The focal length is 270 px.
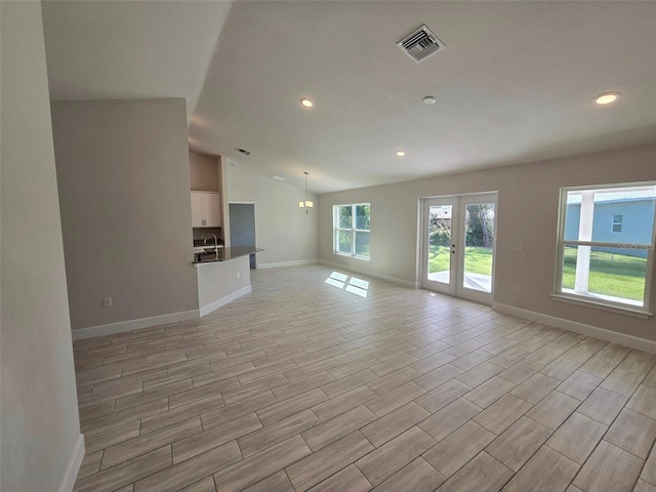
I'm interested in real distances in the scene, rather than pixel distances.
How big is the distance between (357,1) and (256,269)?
23.4 ft

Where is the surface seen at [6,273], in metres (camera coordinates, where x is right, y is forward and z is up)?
(-1.28, 1.09, -0.11)

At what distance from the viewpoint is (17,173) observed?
47.7 inches

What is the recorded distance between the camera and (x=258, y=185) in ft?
26.5

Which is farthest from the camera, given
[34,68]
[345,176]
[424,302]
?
[345,176]

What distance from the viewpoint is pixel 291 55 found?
8.59 feet

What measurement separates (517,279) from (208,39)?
5.05 meters

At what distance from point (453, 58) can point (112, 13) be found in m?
2.75

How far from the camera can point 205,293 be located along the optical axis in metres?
4.38

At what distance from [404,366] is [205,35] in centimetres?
374

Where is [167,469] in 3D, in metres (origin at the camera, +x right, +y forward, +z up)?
(-0.97, 1.65, -1.35)

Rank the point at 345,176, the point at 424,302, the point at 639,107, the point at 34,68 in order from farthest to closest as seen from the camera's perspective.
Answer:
the point at 345,176 → the point at 424,302 → the point at 639,107 → the point at 34,68

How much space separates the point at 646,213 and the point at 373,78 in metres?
3.49

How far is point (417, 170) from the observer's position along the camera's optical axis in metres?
5.18

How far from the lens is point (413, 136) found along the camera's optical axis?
3.80 meters

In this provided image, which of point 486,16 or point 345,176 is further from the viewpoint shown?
point 345,176

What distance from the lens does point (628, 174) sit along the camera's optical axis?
3.15m

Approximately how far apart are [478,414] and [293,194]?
7615 millimetres

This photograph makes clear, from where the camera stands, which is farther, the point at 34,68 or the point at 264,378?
the point at 264,378

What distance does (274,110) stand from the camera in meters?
3.78

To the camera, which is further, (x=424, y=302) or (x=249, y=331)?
(x=424, y=302)

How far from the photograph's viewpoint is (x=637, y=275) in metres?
3.25

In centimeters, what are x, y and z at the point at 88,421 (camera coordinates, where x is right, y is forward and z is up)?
(-179, 204, -131)
